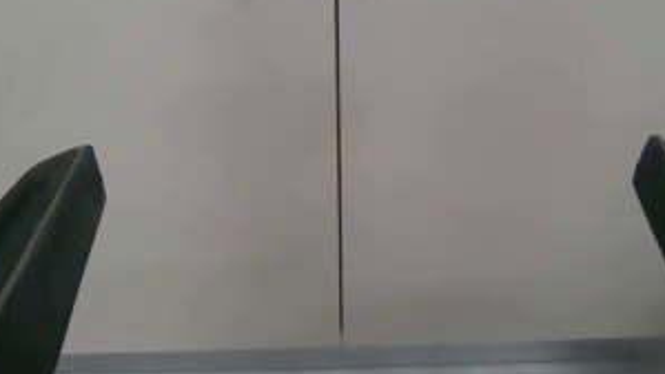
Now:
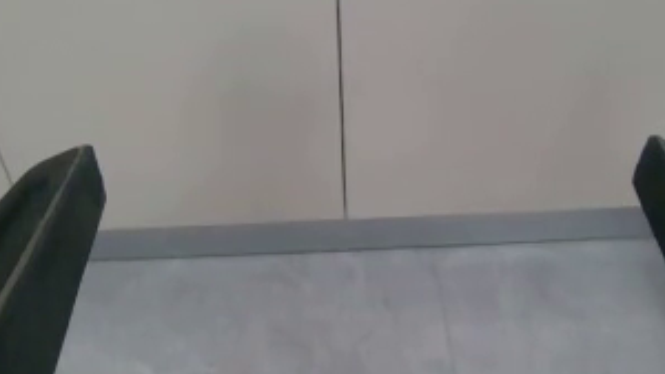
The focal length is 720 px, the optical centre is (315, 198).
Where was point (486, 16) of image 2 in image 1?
[525, 135]
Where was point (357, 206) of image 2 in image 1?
[355, 333]
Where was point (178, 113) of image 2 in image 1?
[139, 235]
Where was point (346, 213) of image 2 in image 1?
[343, 339]
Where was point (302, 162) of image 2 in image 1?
[291, 288]
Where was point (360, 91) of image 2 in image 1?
[364, 214]
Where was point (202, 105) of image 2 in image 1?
[169, 226]
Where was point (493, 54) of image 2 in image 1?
[530, 176]
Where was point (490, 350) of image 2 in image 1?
out of view
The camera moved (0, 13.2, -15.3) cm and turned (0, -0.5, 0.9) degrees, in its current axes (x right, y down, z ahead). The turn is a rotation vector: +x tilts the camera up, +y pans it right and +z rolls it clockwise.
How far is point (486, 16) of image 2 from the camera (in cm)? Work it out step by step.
In image 1: (525, 135)
Lens distortion: small
Without the rotation = (525, 135) rotated by (0, 0.5, -0.9) degrees = (531, 131)
Parallax in y = 131 − 16 = 115 px
Pixels from centre = 131 − 198 = -67 px
Depth = (focal length × move down − pixels from centre × move ahead) / parallax = (720 × 13.2 − (-67) × (-15.3)) / 115 = (9504 − 1025.1) / 115 = 8478.9 / 115 = 73.7 cm
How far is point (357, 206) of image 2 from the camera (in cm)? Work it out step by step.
In image 1: (355, 333)
Lens distortion: small
Without the rotation = (355, 333) rotated by (0, 0.5, -0.9) degrees = (363, 332)
Parallax in y = 332 − 206 = 126 px
Pixels from centre = 332 − 198 = 134 px
Depth = (focal length × move down − pixels from centre × move ahead) / parallax = (720 × 13.2 − 134 × (-15.3)) / 126 = (9504 − (-2050.2)) / 126 = 11554.2 / 126 = 91.7 cm
